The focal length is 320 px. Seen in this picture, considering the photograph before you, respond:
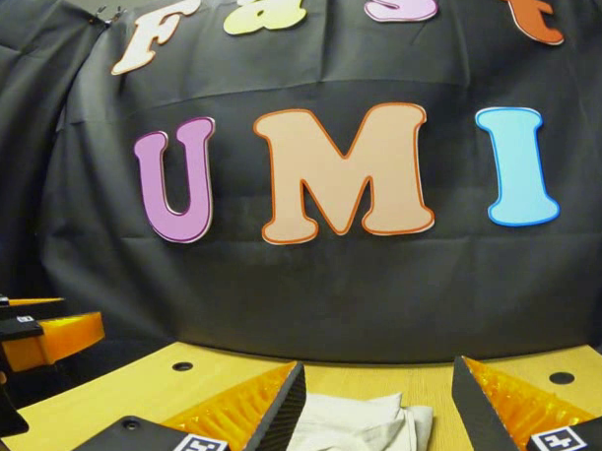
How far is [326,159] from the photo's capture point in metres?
0.606

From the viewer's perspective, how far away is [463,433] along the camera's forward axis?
34.5cm

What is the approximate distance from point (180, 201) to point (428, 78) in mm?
612

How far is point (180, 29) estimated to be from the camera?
66.6 cm

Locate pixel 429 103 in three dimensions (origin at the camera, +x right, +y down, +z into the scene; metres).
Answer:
(0.246, -0.284, 0.559)

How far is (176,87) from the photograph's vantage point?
662mm

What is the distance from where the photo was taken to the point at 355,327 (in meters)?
0.648

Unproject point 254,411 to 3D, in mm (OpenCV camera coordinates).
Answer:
(-23, 81, 104)

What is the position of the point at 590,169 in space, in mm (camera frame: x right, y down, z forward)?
(620, -150, 468)

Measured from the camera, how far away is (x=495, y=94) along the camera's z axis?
1.732 ft

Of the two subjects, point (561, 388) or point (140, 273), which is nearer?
point (561, 388)

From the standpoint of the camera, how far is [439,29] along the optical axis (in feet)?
1.728

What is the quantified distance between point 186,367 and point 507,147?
3.010ft

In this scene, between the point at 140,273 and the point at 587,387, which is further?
the point at 140,273

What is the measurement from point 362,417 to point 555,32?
41.86 inches

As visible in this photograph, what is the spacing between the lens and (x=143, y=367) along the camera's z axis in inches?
25.94

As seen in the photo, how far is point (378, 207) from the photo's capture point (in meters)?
0.603

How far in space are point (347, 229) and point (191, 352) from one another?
562 millimetres

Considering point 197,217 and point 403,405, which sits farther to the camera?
point 197,217

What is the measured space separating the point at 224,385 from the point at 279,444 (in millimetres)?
604

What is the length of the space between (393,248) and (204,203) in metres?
0.414
